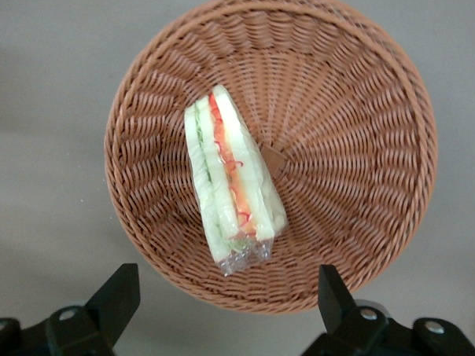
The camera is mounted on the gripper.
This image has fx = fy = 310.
Prompt: Tell the distance of the fingers tips to the sandwich at (232, 179).
Response: 7.6 cm

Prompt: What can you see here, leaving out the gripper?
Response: A wrapped sandwich, a wicker basket

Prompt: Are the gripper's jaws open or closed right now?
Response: The gripper's jaws are spread open.

Prompt: How far ahead along the tool axis is the basket at (354, 119) from the TCP?
Response: 14.8 cm

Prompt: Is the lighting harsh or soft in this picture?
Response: Soft and fairly even

